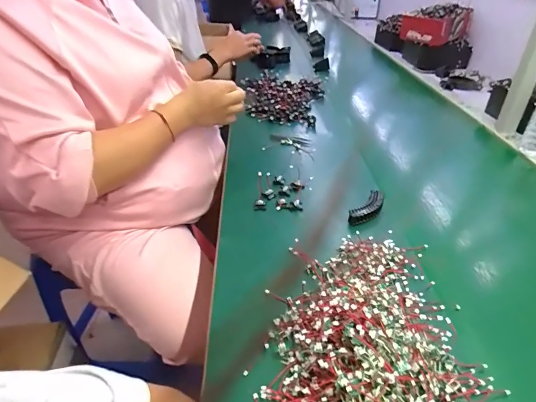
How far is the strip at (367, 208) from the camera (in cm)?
60.0
